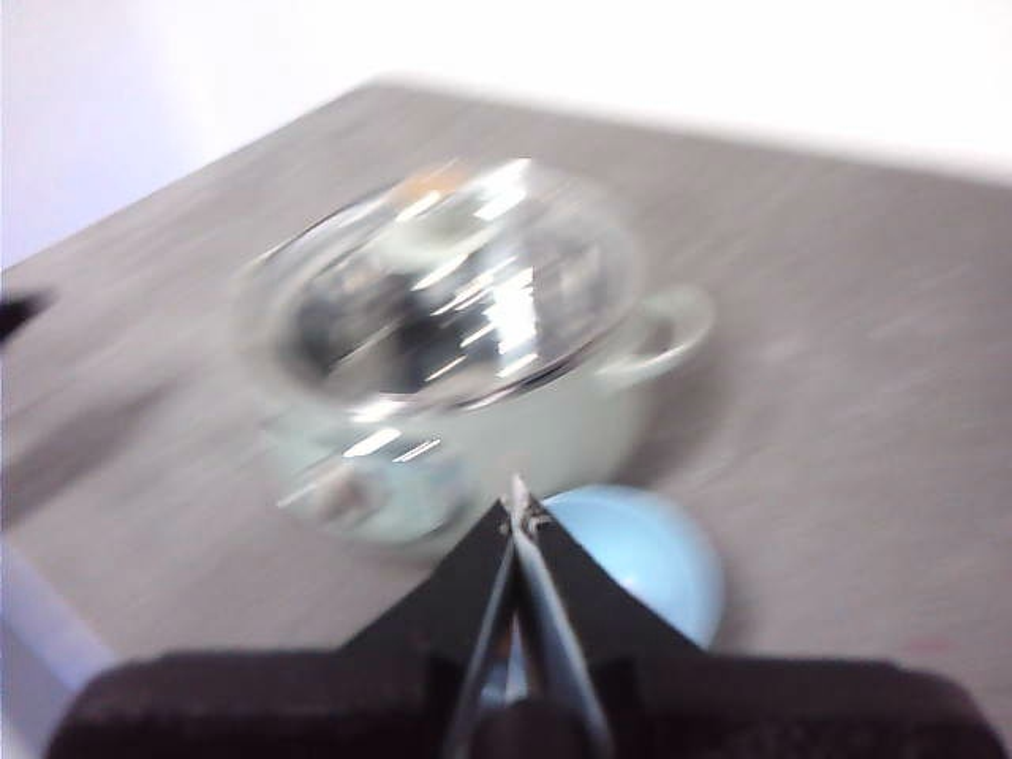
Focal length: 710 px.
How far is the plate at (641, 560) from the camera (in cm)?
39.5
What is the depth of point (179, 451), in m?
0.535
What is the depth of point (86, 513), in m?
0.498
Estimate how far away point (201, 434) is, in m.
0.548
